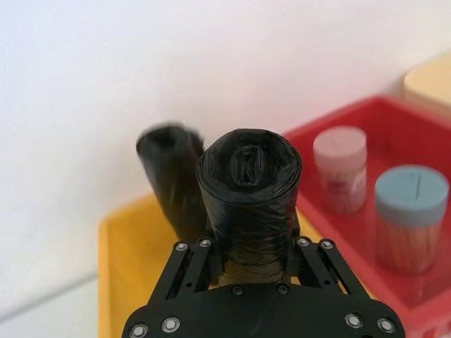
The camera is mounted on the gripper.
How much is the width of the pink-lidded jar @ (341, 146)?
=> 4.7 cm
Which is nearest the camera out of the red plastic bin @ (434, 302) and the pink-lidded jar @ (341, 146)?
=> the red plastic bin
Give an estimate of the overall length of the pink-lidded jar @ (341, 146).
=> 9.2 cm
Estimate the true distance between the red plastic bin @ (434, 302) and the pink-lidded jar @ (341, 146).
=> 16.4 cm
